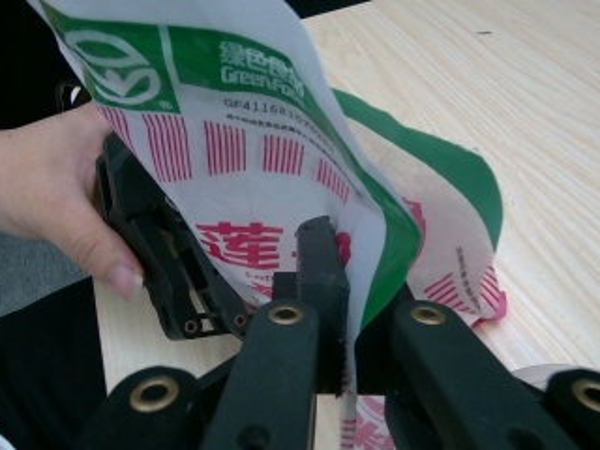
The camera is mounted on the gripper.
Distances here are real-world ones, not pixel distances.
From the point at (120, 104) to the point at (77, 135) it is 10 centimeters.
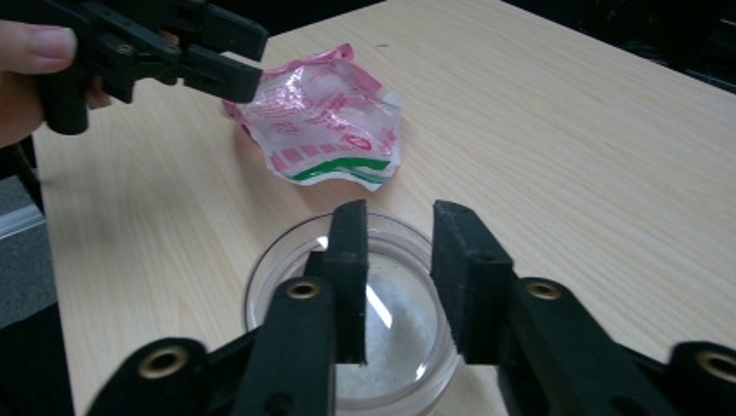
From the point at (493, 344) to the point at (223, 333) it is 20 centimeters.
